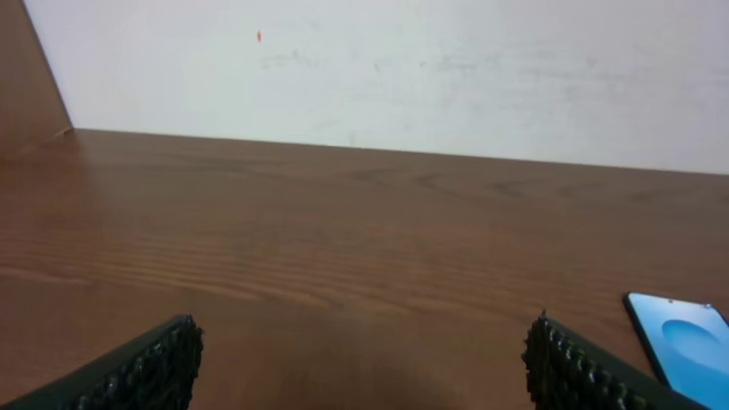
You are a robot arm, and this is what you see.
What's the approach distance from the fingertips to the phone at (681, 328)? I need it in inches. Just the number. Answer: 6.3
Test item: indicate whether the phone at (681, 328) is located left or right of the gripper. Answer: right
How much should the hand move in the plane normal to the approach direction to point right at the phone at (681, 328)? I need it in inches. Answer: right 10.4 and down 6.1
